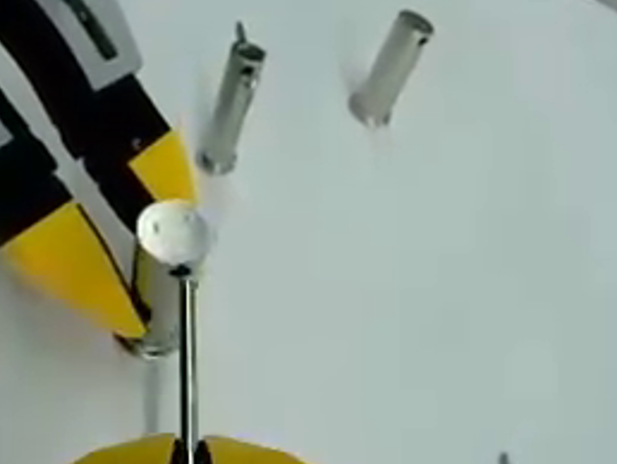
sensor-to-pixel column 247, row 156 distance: 0.23m
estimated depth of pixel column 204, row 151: 0.22m
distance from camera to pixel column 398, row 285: 0.22m
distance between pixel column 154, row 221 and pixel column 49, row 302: 0.07m
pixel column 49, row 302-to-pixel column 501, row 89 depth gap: 0.20m
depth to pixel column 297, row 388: 0.18m
